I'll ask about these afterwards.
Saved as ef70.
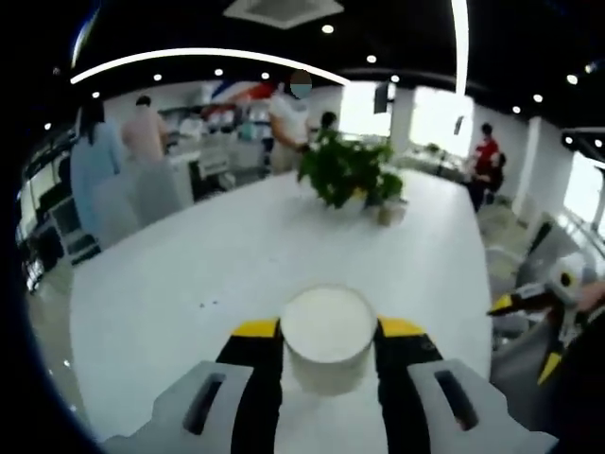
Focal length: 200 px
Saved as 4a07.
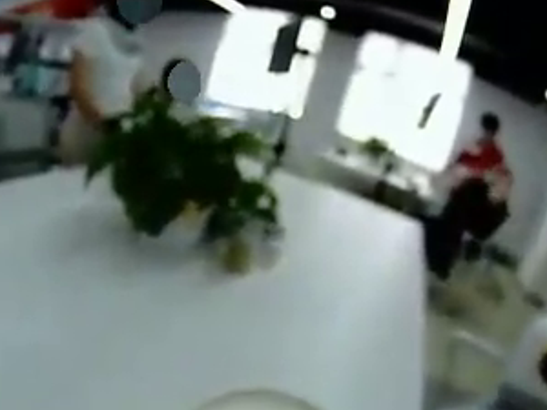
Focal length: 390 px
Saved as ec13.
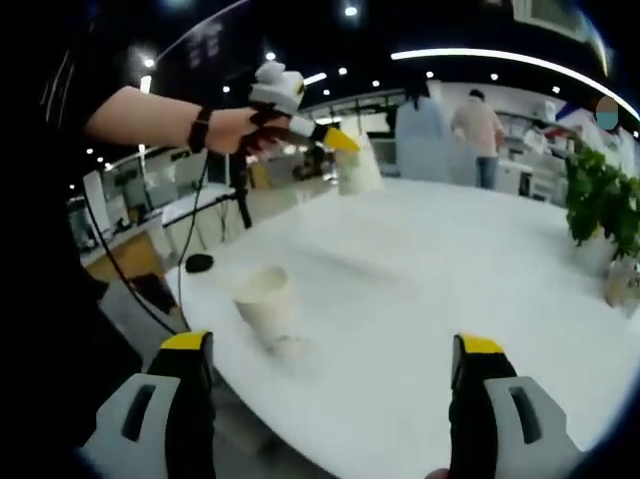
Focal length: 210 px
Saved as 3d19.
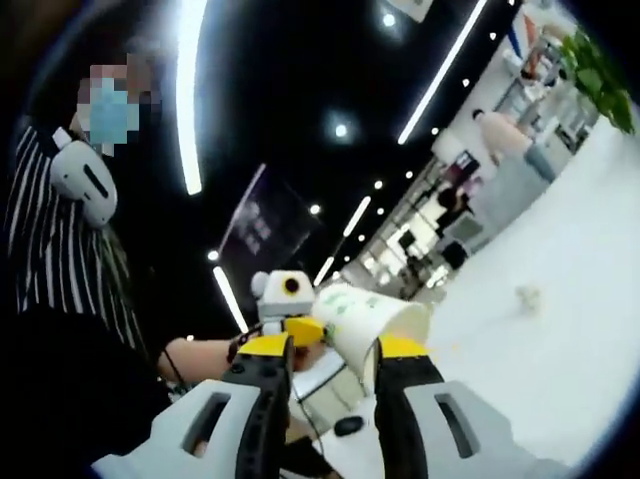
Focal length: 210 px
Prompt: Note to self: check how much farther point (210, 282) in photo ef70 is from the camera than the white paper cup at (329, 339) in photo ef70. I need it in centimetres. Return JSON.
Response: {"estimate_cm": 34.0}

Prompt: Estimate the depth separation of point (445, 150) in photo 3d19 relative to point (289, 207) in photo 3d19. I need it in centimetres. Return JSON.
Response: {"estimate_cm": 365.5}

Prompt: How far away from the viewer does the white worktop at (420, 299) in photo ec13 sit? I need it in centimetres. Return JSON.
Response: {"estimate_cm": 31.6}

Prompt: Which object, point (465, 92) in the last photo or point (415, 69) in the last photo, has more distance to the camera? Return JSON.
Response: {"estimate": "point (465, 92) in the last photo"}

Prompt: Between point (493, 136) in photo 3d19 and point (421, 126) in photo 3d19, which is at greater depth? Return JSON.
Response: {"estimate": "point (421, 126) in photo 3d19"}

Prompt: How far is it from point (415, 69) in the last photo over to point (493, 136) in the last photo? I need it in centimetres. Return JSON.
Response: {"estimate_cm": 194.8}

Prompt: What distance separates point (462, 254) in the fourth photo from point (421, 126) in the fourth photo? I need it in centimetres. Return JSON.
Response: {"estimate_cm": 295.0}

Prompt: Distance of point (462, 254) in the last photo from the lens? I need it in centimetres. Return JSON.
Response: {"estimate_cm": 383.3}

